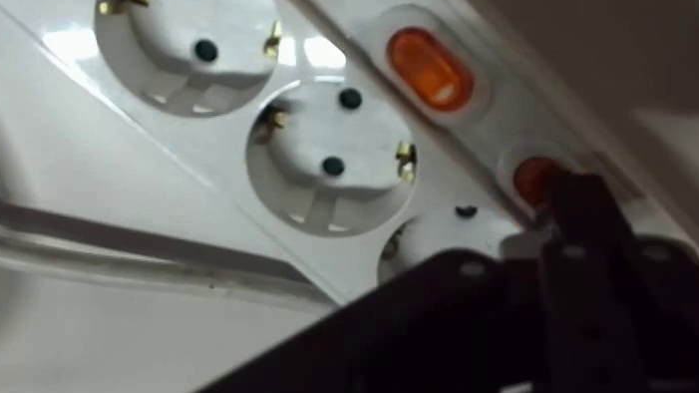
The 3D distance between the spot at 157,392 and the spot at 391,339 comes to 18 cm.
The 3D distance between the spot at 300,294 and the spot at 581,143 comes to 10 cm.
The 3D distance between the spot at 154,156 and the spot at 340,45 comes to 8 cm.
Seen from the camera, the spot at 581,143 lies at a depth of 17 cm.
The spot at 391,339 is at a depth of 10 cm.
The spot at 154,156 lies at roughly 22 cm from the camera.
